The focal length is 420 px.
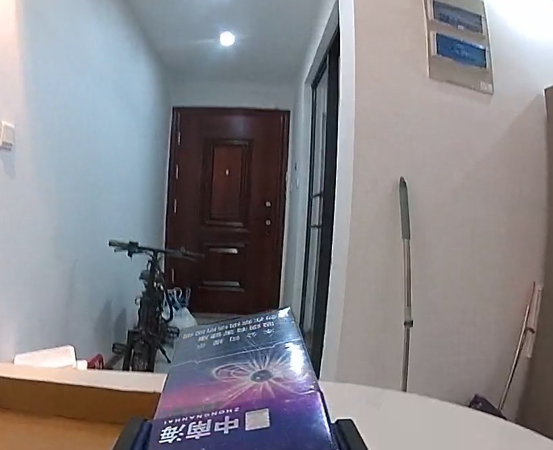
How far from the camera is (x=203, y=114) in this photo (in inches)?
165.66

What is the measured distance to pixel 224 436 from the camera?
0.089 meters

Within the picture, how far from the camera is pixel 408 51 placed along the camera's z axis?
5.169 feet

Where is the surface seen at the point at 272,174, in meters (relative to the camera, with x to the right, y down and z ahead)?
(-0.039, -0.520, 4.235)

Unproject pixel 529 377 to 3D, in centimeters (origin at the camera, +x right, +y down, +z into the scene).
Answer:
(116.5, 60.6, 153.2)

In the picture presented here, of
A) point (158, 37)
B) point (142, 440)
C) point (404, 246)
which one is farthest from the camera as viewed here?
point (158, 37)

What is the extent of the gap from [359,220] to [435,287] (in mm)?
404

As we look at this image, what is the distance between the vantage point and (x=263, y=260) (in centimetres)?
421.4

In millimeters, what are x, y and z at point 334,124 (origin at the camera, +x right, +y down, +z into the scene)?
(368, -644, 2582)

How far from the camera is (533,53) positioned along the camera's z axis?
5.293 ft

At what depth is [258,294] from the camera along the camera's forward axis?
13.745 ft

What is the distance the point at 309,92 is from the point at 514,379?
2635 millimetres

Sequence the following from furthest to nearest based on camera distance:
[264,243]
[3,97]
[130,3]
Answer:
[264,243], [130,3], [3,97]

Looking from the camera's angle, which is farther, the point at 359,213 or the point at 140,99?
the point at 140,99

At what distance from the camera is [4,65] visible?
1.172 meters

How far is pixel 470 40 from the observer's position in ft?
5.200

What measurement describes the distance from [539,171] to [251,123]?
3082 mm

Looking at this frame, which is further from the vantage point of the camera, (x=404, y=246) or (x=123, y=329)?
(x=123, y=329)

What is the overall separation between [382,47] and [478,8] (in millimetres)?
594

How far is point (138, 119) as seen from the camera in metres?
2.992

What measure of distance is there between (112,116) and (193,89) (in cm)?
189.9

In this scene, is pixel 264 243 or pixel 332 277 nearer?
pixel 332 277

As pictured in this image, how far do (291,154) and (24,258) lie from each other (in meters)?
3.033
